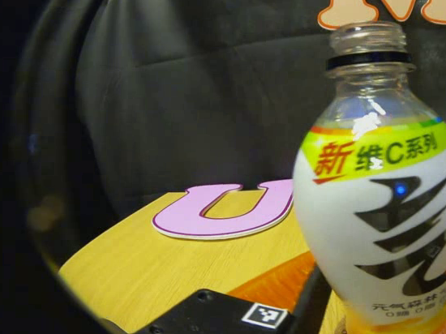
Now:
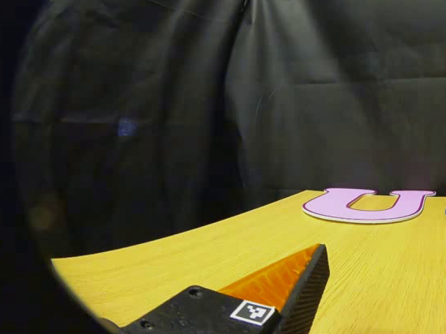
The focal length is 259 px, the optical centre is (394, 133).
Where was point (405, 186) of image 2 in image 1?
[276, 173]
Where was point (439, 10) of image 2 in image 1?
out of view
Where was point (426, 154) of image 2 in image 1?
[291, 134]
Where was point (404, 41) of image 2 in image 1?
out of view
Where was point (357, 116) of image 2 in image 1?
[208, 95]
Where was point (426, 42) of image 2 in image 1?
out of view
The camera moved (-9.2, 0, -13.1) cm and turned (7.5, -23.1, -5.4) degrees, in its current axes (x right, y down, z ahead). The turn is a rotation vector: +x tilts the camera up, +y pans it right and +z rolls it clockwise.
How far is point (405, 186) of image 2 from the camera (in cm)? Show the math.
Match in image 1: (276, 173)
Lens distortion: too large to triangulate
Estimated depth ≈ 77.1 cm
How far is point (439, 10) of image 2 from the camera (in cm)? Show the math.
Match in image 1: out of view, so can't triangulate
Estimated depth ≈ 67.8 cm
